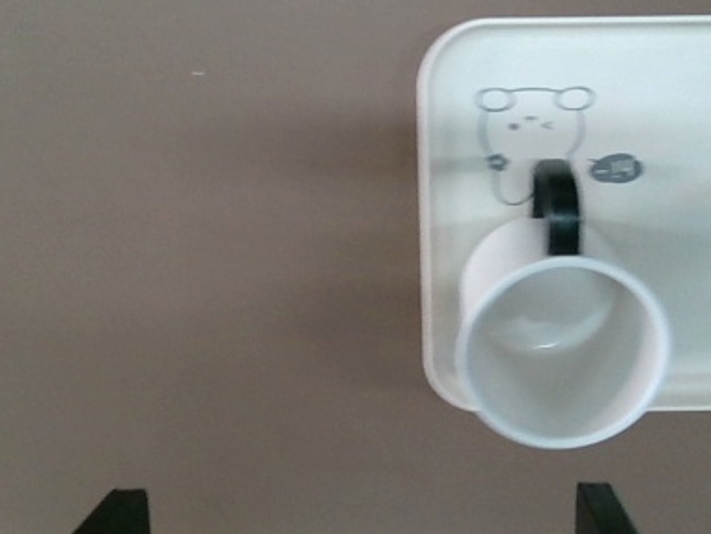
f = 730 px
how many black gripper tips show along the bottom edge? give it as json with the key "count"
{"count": 2}
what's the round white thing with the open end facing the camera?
a mug
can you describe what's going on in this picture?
a white mug with a black handle is lying on its side on a white tray with a cartoon bear drawn on it, on a plain brownish surface. the tray runs off the right side of the photo, and the mug hangs a bit over its near edge. two dark gripper tips poke in at the bottom.
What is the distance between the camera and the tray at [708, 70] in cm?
34.6cm.
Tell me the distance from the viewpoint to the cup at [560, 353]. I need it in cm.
40.3cm.
